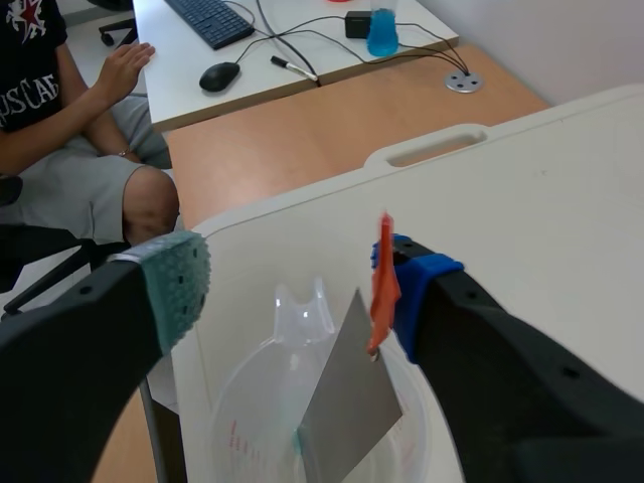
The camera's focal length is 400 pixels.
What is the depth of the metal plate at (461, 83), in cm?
80.0
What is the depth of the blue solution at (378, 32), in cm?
83.1
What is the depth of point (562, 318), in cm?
27.2
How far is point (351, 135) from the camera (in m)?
0.713
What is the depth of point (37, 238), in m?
0.850
